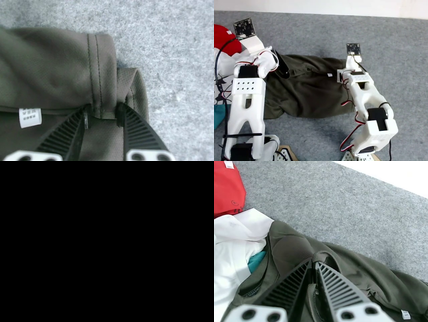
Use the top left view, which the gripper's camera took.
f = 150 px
The white label at <30, 117> sits 0.115 m from the camera.
For the white label at <30, 117>, the width is 0.016 m.
The distance from the olive shirt at <50, 77> to the white label at <30, 117> is 0.034 m.
The estimated depth of the olive shirt at <50, 77> from the camera is 0.113 m.
